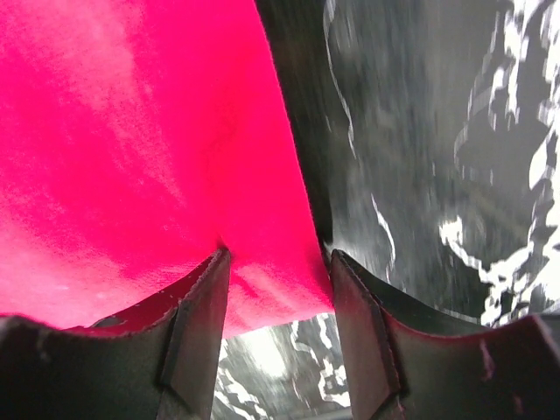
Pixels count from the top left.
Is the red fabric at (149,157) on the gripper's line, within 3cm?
No
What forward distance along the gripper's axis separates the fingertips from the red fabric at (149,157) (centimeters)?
1.6cm in the pointing direction.
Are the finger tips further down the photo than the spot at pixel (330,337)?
No.
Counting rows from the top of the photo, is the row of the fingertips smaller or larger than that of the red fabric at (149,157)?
The row number is larger for the fingertips.
